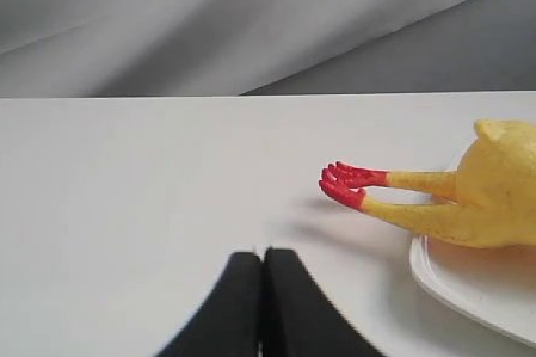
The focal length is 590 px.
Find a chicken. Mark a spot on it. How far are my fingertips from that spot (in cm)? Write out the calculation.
Where the fingertips would meet: at (266, 316), depth ≈ 12.0 cm
Chicken: at (527, 185), depth ≈ 34.2 cm
Ahead = object depth − fingertip depth = 34.2 − 12.0 = 22.2 cm
Right of the fingertips ≈ 15.4 cm
Down from the fingertips ≈ -1.7 cm
Straight-line distance = √(ahead² + right² + down²) = √(22.2² + 15.4² + (-1.7)²) = 27.1 cm
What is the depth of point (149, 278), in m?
0.408
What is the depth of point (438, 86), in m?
0.856
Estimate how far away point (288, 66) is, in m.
0.856
